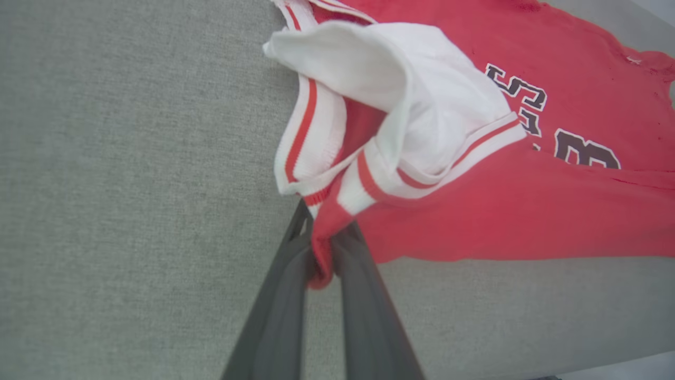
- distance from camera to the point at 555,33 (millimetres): 232
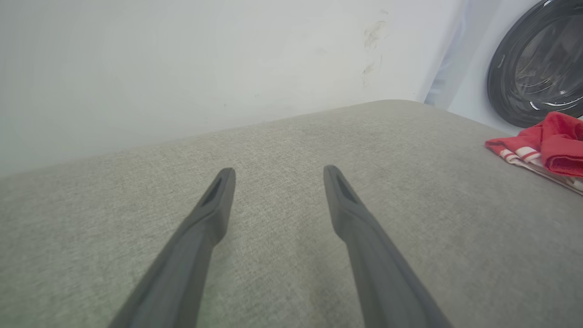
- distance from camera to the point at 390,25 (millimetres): 598
